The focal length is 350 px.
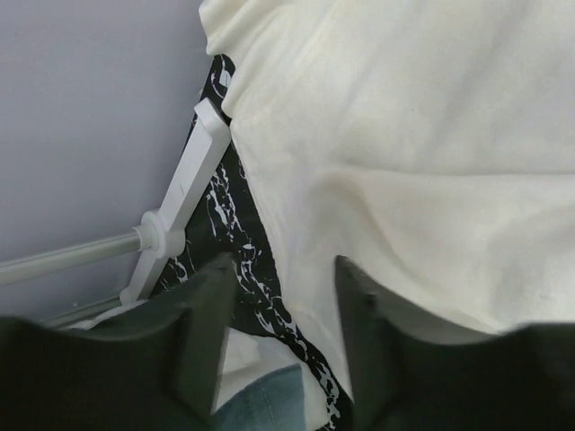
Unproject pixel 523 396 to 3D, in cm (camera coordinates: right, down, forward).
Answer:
(2.7, 2.0, 3.9)

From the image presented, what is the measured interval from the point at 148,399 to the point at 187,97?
0.304 metres

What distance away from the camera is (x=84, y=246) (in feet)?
1.132

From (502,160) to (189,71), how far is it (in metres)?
0.253

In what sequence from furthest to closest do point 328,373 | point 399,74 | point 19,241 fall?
point 19,241 → point 328,373 → point 399,74

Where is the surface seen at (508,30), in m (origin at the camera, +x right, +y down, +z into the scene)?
(0.093, -0.080, 0.147)

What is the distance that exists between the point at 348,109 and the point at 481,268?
0.113 metres

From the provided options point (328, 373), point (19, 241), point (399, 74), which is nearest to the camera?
point (399, 74)

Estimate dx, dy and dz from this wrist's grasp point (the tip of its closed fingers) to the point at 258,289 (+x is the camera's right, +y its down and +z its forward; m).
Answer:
(-0.025, 0.043, 0.162)

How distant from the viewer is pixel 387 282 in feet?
0.676

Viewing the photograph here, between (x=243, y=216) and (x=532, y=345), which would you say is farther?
(x=243, y=216)

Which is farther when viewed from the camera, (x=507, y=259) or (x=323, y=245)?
(x=323, y=245)

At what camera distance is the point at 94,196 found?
34.7cm

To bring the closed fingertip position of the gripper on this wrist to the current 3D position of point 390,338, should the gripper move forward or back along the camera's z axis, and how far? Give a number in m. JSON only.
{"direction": "back", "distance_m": 0.074}

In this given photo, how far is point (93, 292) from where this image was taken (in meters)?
0.476

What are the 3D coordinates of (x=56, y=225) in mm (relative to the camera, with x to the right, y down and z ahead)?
(-231, 7, 344)

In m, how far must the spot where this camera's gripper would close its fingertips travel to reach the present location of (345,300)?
0.034

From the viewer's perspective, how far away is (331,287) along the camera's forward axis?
0.229 metres

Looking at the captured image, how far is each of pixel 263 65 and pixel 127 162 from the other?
175 millimetres

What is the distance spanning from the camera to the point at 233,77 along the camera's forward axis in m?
0.267

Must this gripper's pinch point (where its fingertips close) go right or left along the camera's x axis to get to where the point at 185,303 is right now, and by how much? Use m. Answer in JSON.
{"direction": "left", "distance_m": 0.025}

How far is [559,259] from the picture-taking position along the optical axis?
14.6 centimetres

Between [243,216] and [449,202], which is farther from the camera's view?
[243,216]

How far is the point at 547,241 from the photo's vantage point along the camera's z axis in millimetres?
147

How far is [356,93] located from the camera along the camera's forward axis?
20.2 cm

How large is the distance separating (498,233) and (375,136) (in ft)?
0.264

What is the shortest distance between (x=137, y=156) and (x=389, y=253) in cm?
26.2
